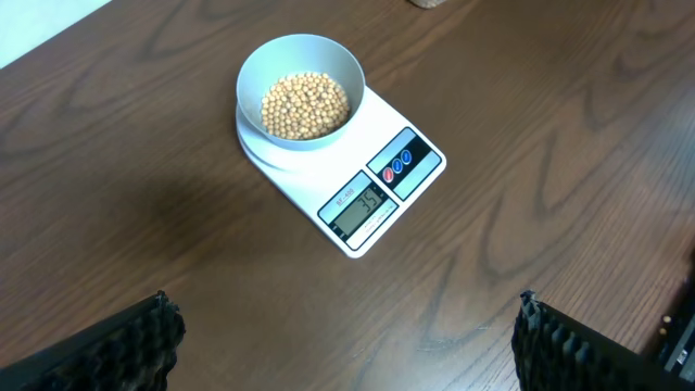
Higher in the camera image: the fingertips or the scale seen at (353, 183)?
The scale seen at (353, 183) is higher in the camera image.
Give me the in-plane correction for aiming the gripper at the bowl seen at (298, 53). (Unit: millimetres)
Shift 54 millimeters to the left and 44 millimeters up.
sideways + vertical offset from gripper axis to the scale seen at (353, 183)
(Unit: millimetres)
To center the scale seen at (353, 183) on the tool axis, the gripper moves 3 millimeters to the right and 78 millimeters down.
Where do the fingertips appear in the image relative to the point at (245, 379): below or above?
In the image, the fingertips are above the point at (245, 379).
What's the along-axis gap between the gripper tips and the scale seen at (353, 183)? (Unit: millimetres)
About 264 millimeters, forward only.
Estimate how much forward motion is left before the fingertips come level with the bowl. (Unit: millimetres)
Around 316 millimeters forward.
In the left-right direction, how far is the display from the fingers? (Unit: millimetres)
About 18 millimeters to the right, I think.
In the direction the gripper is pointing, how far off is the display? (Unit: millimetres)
About 253 millimeters along the axis.
